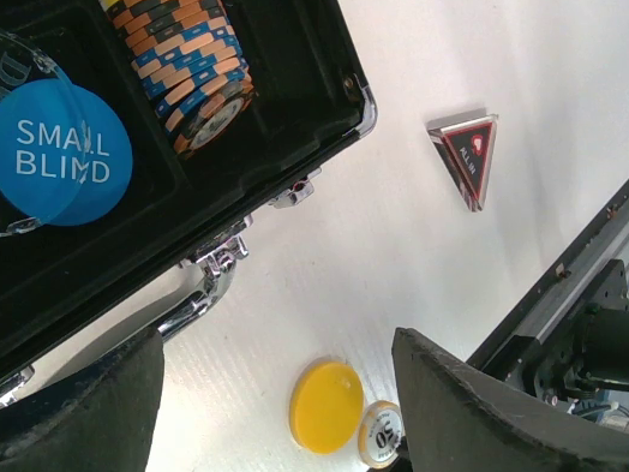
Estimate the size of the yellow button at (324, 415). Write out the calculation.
Real size ≈ 4.9 cm
Edge pixels: (318, 453), (334, 362)
Apparent size = √((334 − 318)² + (453 − 362)²) = 92 px
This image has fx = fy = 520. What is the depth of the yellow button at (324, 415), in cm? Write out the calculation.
Depth = focal length × real size / apparent size = 520 × 4.9 / 92 = 27.7 cm
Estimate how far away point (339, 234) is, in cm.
28.1
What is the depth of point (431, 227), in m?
0.331
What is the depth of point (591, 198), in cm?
48.0
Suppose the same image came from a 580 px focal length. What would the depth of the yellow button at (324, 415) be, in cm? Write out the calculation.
Depth = focal length × real size / apparent size = 580 × 4.9 / 92 = 30.9 cm
